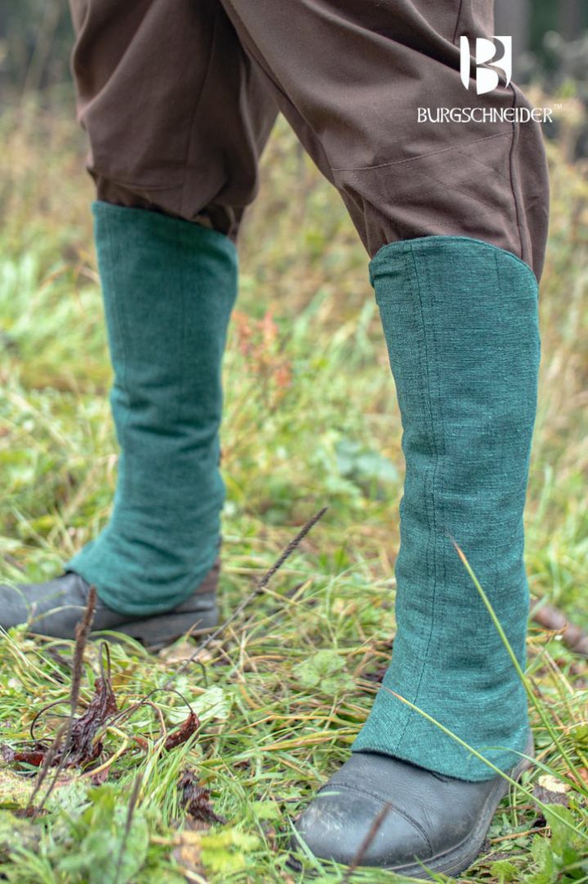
camera to the point at (351, 174) distance pls
(Unit: centimetres) Answer: 95.8
Measure the straight-line distance from the shoe sole at (472, 840) to the point at (458, 658). (Unit: centimetres) Answer: 14.2
what is distance of the shoe toe cap at (358, 829) to the camera
(Unit: centimetres) Answer: 94.6
please estimate depth for the twig on ground at (73, 702)
(Unit: centimetres) Answer: 87.2
From the twig on ground at (73, 702), how far is the shoe toe cap at (358, 829), in centimetres? Answer: 23.7
dist the point at (506, 535) to the stitched seam line at (434, 479), in centimetres? Answer: 7.5
Is the shoe sole at (472, 840) in excess of 60 cm from the lens? Answer yes or no. Answer: Yes
